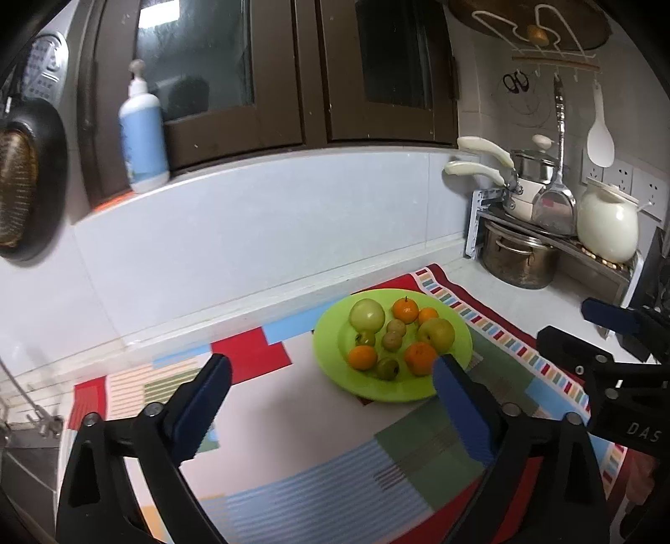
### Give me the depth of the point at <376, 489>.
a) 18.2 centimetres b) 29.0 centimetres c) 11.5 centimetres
a)

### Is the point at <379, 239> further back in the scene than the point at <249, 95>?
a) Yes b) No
a)

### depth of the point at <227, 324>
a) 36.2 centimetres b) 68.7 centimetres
a)

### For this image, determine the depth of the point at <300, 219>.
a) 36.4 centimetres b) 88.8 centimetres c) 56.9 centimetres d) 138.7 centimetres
a)

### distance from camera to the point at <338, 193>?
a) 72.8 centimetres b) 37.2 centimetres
b)

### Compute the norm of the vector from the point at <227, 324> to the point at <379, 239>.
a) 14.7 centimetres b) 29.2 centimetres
b)

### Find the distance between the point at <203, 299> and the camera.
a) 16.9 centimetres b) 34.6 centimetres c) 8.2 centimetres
b)

